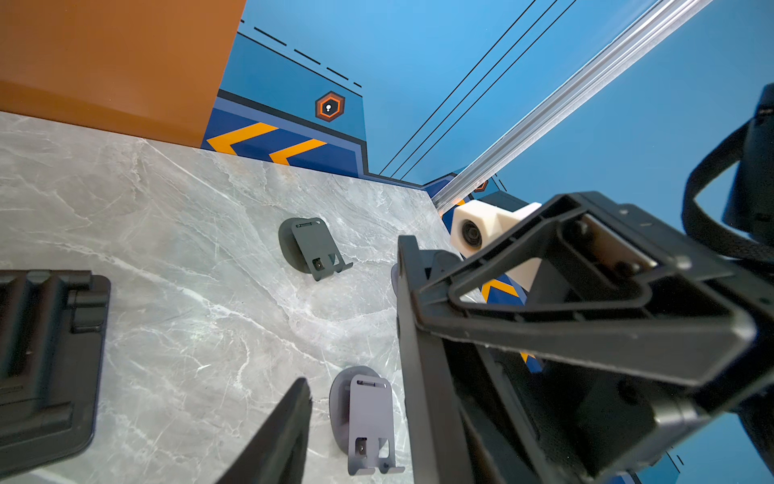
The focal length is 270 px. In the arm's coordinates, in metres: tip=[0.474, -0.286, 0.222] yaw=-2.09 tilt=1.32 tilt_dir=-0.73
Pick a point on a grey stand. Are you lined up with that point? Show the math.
Grey stand: pixel (361, 392)
Spot straight below the gripper: (212, 460)
Gap right in the image ≈ 0.120 m
Gap up in the image ≈ 0.062 m
Image right, in the arm's axes = (cos(yaw), sin(yaw)) = (cos(-2.09), sin(-2.09)) = (-0.496, -0.868)
Image up, in the arm's axes = (-sin(yaw), cos(yaw)) = (0.868, -0.496)
Move = gap right × image right + gap up × image up = 0.120 × (-0.496, -0.868) + 0.062 × (0.868, -0.496) = (-0.006, -0.135) m
Target = tip + move = (0.474, -0.286) + (-0.006, -0.135) = (0.468, -0.421) m
Length of the move = √((-0.006)² + (-0.135)²) = 0.135 m
Lined up (within 0.02 m)? 0.135 ≥ 0.02, so no
